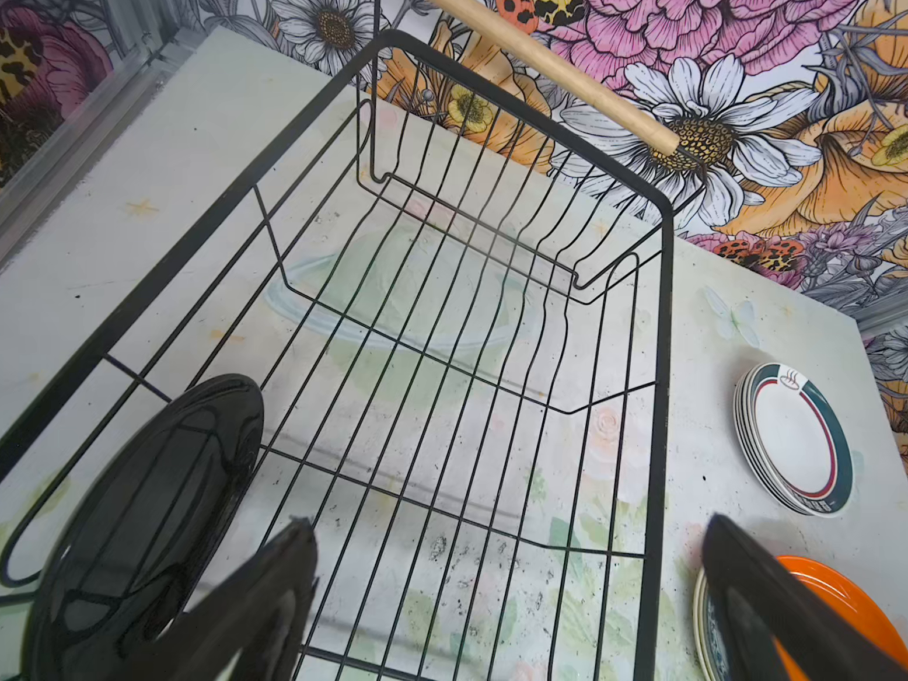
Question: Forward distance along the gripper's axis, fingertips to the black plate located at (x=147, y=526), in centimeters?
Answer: Roughly 8.2 cm.

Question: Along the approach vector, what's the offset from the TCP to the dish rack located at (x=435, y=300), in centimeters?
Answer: Roughly 32.1 cm.

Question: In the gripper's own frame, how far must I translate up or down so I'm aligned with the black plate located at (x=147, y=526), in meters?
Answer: 0.099 m down.

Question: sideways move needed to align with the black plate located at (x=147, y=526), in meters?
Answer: 0.192 m left.

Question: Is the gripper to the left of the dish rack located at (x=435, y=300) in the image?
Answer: No.

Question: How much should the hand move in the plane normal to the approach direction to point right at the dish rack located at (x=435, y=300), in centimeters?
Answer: 7.7 cm left; 8.3 cm down.

